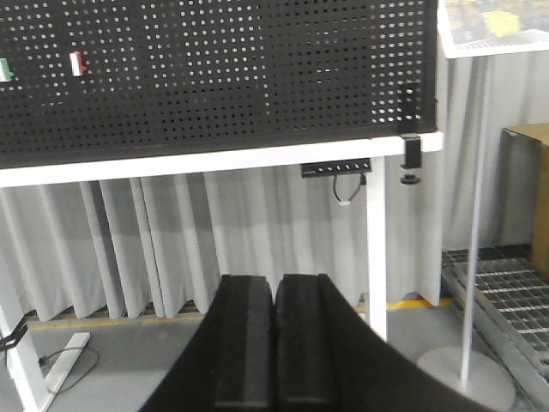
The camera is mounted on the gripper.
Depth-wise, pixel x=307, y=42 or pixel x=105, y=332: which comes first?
pixel x=307, y=42
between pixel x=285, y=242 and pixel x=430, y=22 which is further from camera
pixel x=285, y=242
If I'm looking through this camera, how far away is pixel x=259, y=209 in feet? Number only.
5.1
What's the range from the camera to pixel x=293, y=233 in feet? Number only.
5.3
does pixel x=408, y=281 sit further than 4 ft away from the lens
yes
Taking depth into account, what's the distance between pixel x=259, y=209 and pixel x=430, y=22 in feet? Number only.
3.1
